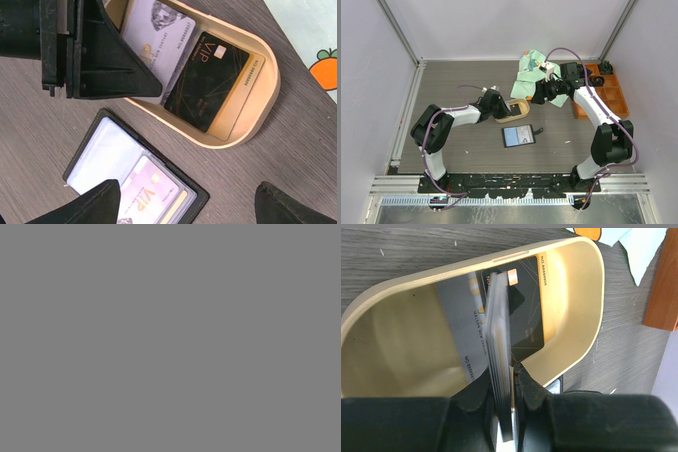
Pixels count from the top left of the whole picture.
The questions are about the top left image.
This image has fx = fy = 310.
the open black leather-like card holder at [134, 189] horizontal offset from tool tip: 57 millimetres to the left
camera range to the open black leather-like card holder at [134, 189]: 331 millimetres
